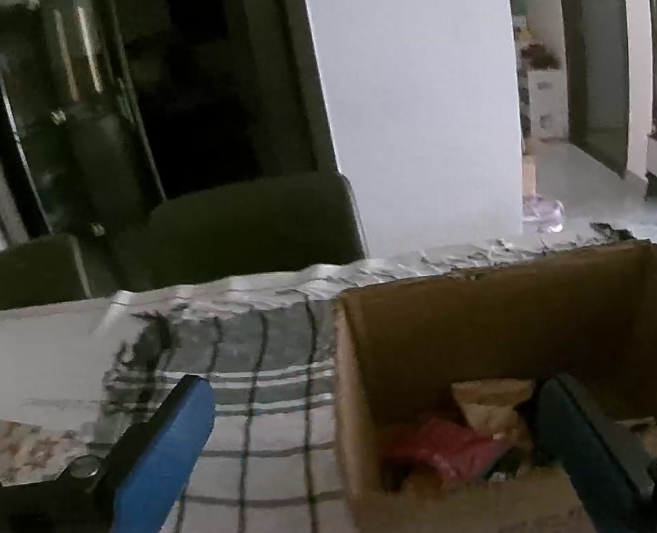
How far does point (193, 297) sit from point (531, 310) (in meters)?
0.478

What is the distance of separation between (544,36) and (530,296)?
3.691m

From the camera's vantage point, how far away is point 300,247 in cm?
65.2

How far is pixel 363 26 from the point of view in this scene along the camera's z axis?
1.087 meters

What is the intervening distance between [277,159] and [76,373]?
1.162 metres

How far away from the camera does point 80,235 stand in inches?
65.79

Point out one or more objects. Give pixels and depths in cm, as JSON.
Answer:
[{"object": "red packet", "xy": [445, 446], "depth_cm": 27.0}, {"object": "open cardboard box", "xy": [522, 317], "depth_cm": 27.4}]

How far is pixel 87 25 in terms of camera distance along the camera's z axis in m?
1.200

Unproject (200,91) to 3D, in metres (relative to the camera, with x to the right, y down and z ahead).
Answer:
(-0.470, -0.618, 1.395)

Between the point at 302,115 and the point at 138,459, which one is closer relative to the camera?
the point at 138,459

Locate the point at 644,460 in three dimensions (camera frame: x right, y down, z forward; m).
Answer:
(0.063, 0.041, 0.063)

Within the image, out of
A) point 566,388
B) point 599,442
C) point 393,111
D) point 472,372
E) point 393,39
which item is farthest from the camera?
point 393,111

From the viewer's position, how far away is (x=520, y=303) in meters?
0.267

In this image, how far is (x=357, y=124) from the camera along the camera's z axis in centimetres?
124.1

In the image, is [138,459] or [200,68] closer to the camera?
[138,459]

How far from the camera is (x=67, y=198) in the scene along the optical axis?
5.186 feet

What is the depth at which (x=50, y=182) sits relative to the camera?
5.063 ft

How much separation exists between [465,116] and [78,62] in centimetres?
140.9
